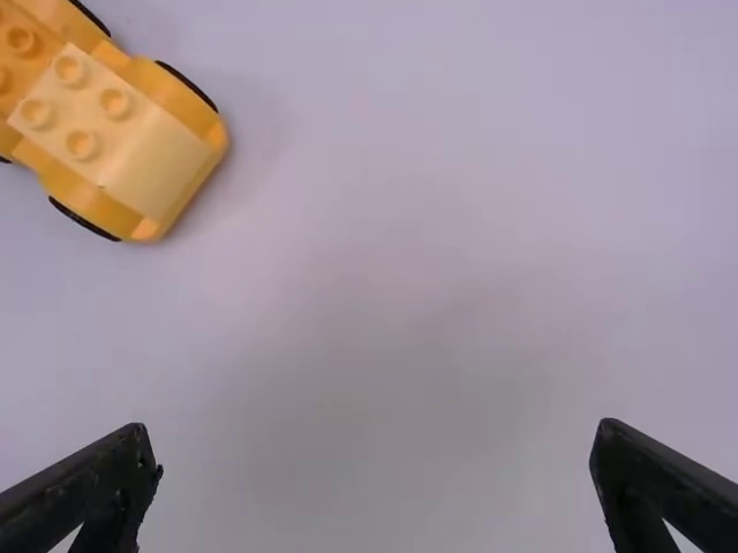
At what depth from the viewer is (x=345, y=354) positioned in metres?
0.18

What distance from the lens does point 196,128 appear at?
0.498ft

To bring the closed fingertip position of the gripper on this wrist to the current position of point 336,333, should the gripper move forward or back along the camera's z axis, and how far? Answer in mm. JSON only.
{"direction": "forward", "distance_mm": 84}

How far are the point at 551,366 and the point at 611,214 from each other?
0.07m

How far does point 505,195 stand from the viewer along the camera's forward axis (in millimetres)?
187

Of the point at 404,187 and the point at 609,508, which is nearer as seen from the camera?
the point at 609,508

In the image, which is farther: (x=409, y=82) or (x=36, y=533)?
(x=409, y=82)

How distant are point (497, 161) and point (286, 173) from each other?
8.6 centimetres

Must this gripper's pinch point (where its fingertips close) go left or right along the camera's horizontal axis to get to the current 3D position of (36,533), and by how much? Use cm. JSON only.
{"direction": "left", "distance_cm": 4.8}

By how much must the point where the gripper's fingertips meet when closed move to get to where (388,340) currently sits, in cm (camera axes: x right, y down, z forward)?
(0.6, -1.2, 8.6)

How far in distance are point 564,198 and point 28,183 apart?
21.1cm

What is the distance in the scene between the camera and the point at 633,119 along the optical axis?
0.634 ft

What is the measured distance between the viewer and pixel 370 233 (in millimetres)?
181

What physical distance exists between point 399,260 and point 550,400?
86 millimetres

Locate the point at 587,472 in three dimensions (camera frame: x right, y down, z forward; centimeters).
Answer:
(9.1, 8.0, 18.8)

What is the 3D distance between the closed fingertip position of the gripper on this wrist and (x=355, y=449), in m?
0.09

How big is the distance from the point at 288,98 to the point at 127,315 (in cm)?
10.5

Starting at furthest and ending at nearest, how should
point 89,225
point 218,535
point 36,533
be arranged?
1. point 218,535
2. point 89,225
3. point 36,533

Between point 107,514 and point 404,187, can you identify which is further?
point 404,187

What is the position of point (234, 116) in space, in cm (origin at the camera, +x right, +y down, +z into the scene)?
(-5.3, -6.5, 17.6)

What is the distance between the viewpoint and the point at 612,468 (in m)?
0.09

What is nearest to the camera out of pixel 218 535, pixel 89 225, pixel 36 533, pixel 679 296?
pixel 36 533

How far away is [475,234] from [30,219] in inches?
6.75

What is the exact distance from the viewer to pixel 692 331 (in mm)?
194

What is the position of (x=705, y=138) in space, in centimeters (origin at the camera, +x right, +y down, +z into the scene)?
(14.7, -6.3, 19.6)

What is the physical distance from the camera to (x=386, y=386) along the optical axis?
180 millimetres

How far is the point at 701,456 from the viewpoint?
193 mm
